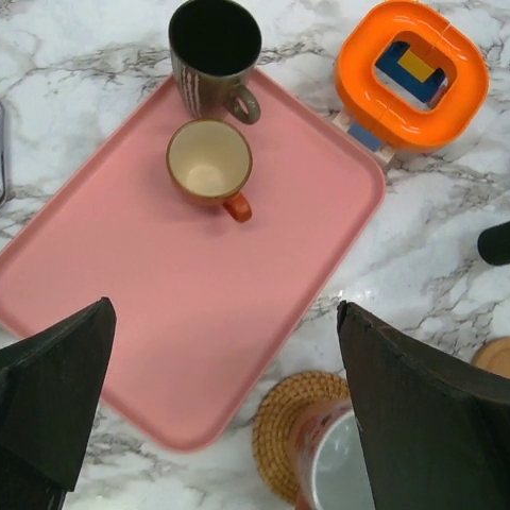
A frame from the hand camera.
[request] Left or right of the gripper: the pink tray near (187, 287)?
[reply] That's left.
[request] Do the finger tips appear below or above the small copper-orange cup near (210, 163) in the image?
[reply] In the image, the finger tips are below the small copper-orange cup near (210, 163).
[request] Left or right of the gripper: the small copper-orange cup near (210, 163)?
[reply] That's left.
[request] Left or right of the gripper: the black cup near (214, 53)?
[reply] That's left.
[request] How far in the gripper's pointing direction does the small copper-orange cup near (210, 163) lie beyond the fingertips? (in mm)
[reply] Close to 177 mm.
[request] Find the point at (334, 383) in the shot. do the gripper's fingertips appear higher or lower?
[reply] In the shot, the gripper's fingertips appear higher than the point at (334, 383).
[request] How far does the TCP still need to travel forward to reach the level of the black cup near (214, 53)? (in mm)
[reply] That'd be 258 mm.
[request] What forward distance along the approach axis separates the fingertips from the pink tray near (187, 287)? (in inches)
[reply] Around 5 in to go.
